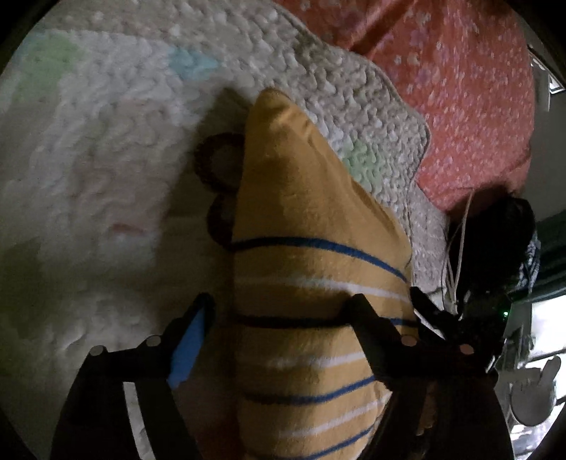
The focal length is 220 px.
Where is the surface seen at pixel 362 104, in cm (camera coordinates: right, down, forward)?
(10.3, -17.0, 22.6)

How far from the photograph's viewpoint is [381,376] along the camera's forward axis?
61 millimetres

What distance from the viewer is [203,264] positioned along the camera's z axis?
0.127 meters

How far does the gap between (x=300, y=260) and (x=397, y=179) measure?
11.63 inches

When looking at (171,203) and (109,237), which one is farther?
(171,203)

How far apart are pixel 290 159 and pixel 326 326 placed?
93mm

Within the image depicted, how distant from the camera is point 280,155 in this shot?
121 mm

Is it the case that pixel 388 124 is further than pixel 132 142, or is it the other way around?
pixel 388 124

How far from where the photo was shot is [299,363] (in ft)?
0.288

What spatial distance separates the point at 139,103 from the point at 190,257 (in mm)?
124

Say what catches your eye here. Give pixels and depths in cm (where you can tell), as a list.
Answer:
- red flowered bedspread (460, 88)
- pale quilted mat (105, 159): 9.5 cm

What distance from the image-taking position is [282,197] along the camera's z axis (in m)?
0.112

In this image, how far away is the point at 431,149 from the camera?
12.47 inches

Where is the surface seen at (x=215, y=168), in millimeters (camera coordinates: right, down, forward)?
(-48, -50, 146)

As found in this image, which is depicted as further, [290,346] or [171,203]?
[171,203]

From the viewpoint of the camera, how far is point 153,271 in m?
0.106

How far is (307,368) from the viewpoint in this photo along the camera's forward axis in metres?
0.087

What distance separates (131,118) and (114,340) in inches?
5.60
